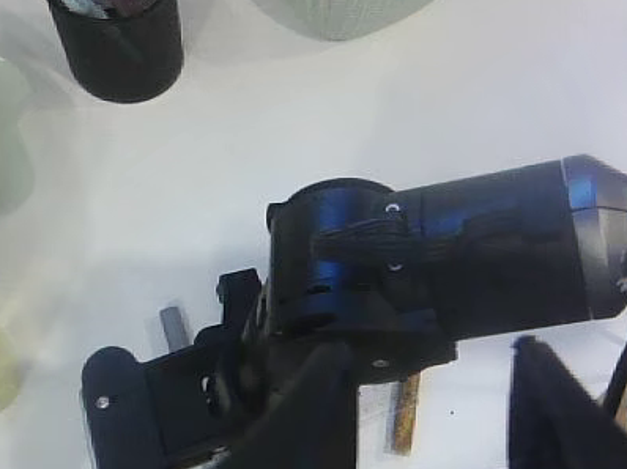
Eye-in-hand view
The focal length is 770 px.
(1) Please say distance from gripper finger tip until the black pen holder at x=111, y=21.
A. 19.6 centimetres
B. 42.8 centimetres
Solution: B
